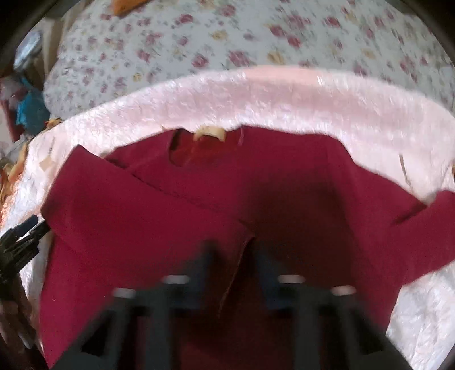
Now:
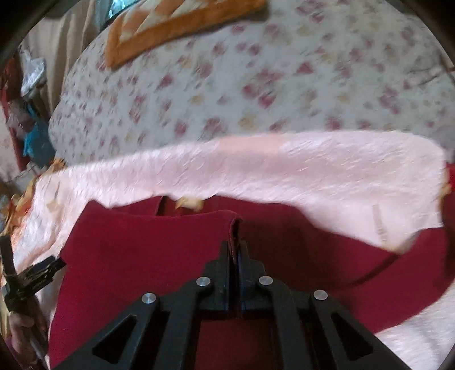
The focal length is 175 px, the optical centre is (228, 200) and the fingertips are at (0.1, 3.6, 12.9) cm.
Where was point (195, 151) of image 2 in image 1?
[216, 80]
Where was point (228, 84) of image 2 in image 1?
[255, 24]
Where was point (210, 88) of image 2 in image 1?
[234, 26]
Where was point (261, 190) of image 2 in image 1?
[292, 122]
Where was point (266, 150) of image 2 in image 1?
[300, 81]
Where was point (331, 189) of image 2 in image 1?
[362, 131]
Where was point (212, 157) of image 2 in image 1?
[236, 86]
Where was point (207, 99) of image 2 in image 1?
[231, 35]
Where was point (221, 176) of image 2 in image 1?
[246, 105]
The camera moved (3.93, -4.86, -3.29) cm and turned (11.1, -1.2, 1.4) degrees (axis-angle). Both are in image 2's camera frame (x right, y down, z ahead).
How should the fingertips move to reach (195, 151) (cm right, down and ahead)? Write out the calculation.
Match in image 1: (216, 80)
Lens distortion: too large to triangulate
Depth ~ 25.5 cm
Right of the camera ~ -5.1 cm
Down from the camera ~ -7.4 cm
From the fingertips = (right, down, depth) - fingertips = (-5.1, -7.4, 25.5) - (0.1, 3.6, 12.9) = (-5.2, -11.0, 12.6) cm
Between the fingers? no
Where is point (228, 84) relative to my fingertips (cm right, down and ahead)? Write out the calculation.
Match in image 1: (255, 24)
Lens distortion: too large to triangulate
Depth ~ 24.9 cm
Right of the camera ~ -0.1 cm
Down from the camera ~ -19.5 cm
From the fingertips = (right, down, depth) - fingertips = (-0.1, -19.5, 24.9) - (0.1, 3.6, 12.9) = (-0.2, -23.1, 12.0) cm
Between the fingers? no
